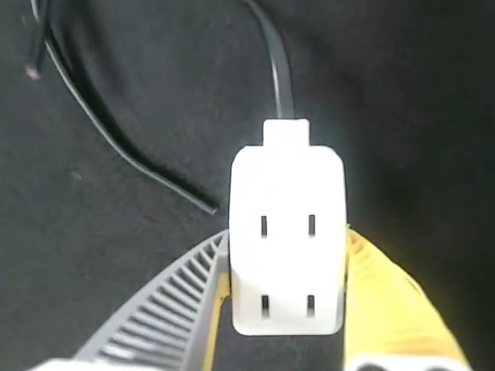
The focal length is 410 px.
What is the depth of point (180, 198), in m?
0.149
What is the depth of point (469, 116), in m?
0.135
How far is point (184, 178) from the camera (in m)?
0.148
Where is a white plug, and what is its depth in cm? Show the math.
Position in the image: (287, 215)
Opposite edges: (287, 119), (287, 333)
Span in the image = 333 - 119 = 214 px
Actual span ≈ 6.0 cm
Distance = focal length × actual span / span in the image = 410 × 6.0 / 214 = 11.5 cm
